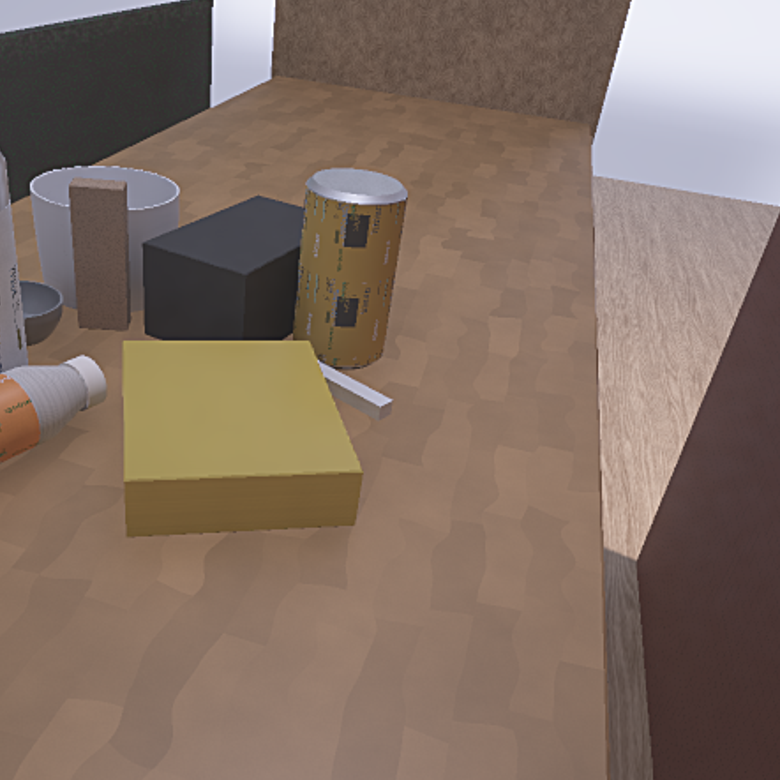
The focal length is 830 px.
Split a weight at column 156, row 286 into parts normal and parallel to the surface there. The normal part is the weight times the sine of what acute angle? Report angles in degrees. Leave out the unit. 0
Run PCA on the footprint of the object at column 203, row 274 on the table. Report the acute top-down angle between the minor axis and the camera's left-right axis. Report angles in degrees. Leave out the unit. 20
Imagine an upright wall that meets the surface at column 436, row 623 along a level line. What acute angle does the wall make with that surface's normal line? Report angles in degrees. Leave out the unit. 0
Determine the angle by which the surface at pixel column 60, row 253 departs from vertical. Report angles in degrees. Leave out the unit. 3
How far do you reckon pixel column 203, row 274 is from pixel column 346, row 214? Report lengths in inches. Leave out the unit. 4
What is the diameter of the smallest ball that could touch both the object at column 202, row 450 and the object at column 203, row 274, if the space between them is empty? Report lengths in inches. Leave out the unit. 1
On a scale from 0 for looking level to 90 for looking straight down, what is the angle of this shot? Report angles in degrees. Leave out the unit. 29
